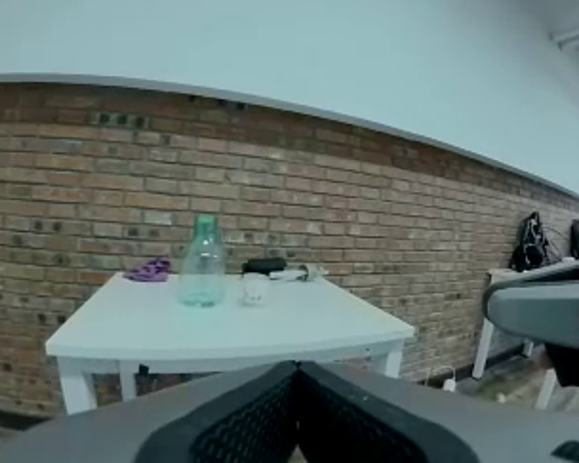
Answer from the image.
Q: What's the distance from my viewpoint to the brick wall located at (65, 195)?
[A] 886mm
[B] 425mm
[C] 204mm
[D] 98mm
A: A
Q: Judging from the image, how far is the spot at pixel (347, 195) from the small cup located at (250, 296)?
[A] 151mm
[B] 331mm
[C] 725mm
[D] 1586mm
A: C
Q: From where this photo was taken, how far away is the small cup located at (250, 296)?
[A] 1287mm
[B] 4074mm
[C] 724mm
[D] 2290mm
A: C
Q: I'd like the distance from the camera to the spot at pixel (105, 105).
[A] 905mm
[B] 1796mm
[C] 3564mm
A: A
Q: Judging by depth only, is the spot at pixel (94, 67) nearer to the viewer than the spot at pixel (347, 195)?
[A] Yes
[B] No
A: A
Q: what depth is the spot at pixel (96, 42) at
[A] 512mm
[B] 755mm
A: B
